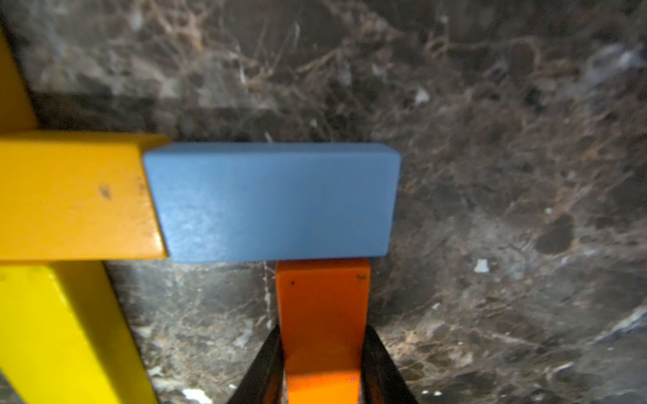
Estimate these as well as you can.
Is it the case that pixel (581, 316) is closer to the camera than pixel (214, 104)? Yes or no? no
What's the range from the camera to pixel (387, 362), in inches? about 2.8 inches
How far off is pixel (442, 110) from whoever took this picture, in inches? about 2.6 inches
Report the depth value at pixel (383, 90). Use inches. about 2.5 inches
